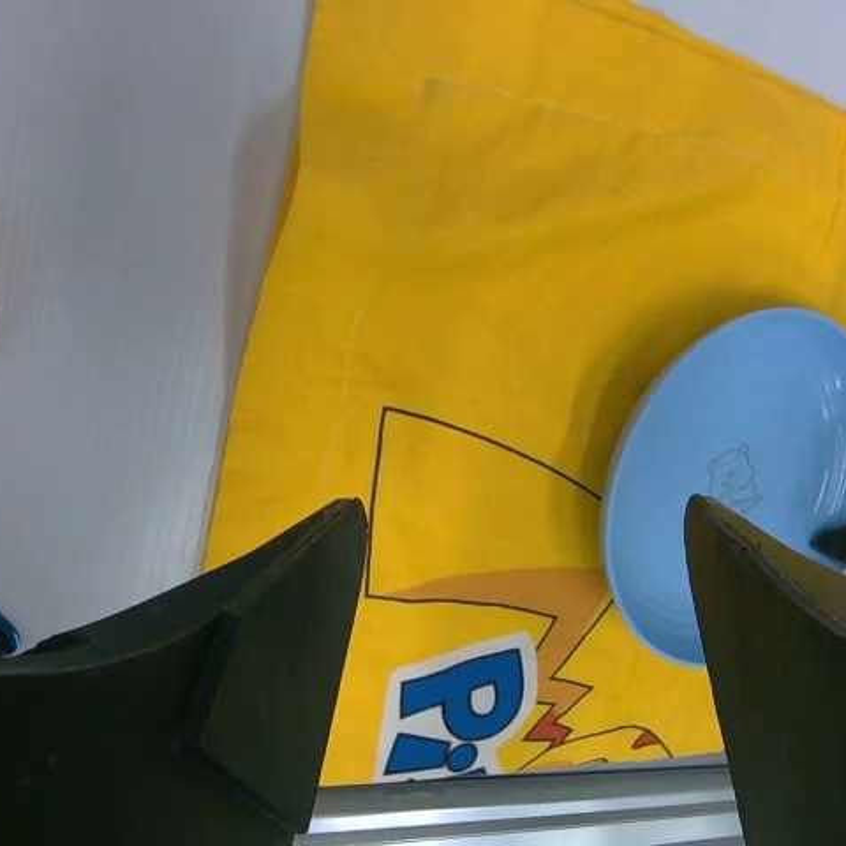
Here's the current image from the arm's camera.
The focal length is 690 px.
How far must you still advance to be level with the plate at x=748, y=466?
Answer:
15.0 cm
In which direction and by how much should the end effector translate sideways to align with the plate?
Answer:
right 12.6 cm
